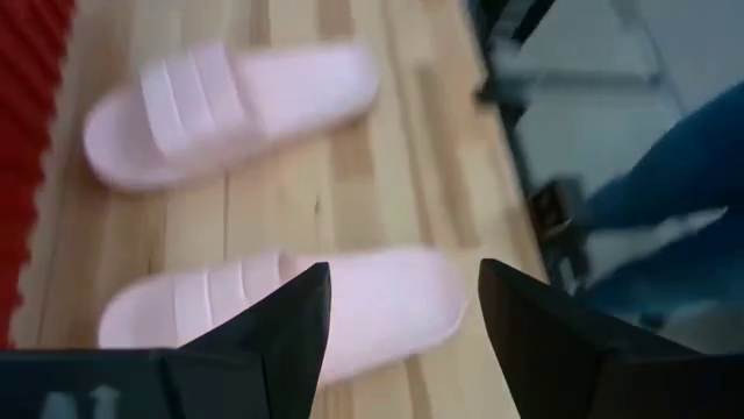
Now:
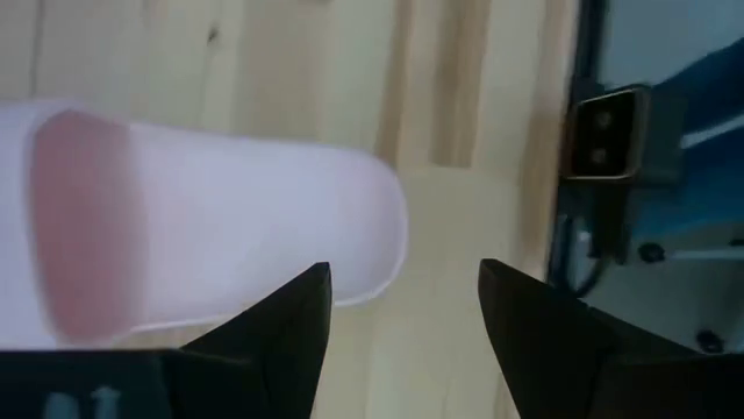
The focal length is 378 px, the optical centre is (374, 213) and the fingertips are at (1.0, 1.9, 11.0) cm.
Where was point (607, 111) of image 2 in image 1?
[544, 194]
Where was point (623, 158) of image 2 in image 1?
[563, 216]
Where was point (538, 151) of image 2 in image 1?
[518, 230]
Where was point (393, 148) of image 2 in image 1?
[432, 243]
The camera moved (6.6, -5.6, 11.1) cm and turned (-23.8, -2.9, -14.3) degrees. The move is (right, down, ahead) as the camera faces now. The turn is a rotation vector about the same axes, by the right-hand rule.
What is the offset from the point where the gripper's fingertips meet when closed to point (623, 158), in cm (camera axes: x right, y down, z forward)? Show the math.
Match in image 1: (563, 216)
Lens distortion: small
With the camera's turn undone = (563, 216) rotated by (23.8, 2.9, 14.3) degrees = (613, 106)
Parallax in y = 106 - 158 = -52 px
Pixels from centre = 106 - 213 = -107 px
Depth = (focal length × move down - pixels from centre × move ahead) / parallax = (378 × (-5.6) - (-107) × 11.1) / (-52) = (-2116.8 - (-1187.7)) / (-52) = -929.1 / (-52) = 17.9 cm
Right of the camera ≈ 12.0 cm
Down from the camera ≈ -2.6 cm
Offset = (right, down, depth) - fingertips = (12.0, -2.6, 17.9) - (1.0, 1.9, 11.0) = (11.0, -4.5, 6.9) cm
If I closed now, would that point be between the fingertips? no
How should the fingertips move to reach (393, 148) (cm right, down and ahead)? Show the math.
Match in image 1: (432, 243)
Lens distortion: small
With the camera's turn undone = (432, 243) rotated by (23.8, 2.9, 14.3) degrees = (466, 99)
Parallax in x = 466 - 393 = 73 px
Pixels from centre = 466 - 374 = 92 px
Depth = (focal length × move right - pixels from centre × move ahead) / parallax = (378 × 6.6 - 92 × 11.1) / 73 = (2494.8 - 1021.2) / 73 = 1473.6 / 73 = 20.2 cm
Right of the camera = (x - centre x) × depth / focal length = (393 - 374) × 20.2 / 378 = 1.0 cm
Down from the camera = (y - centre y) × depth / focal length = (148 - 213) × 20.2 / 378 = -3.5 cm
Offset = (right, down, depth) - fingertips = (1.0, -3.5, 20.2) - (1.0, 1.9, 11.0) = (0.0, -5.4, 9.2) cm
If I closed now, would that point be between the fingertips? no
